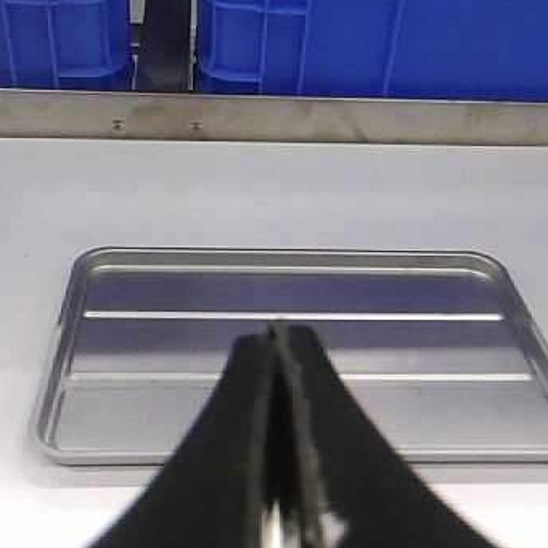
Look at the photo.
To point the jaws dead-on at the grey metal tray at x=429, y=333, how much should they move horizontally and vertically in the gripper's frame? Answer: right 7.9 cm, then down 14.4 cm
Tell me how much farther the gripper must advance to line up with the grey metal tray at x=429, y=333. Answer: approximately 24.8 cm
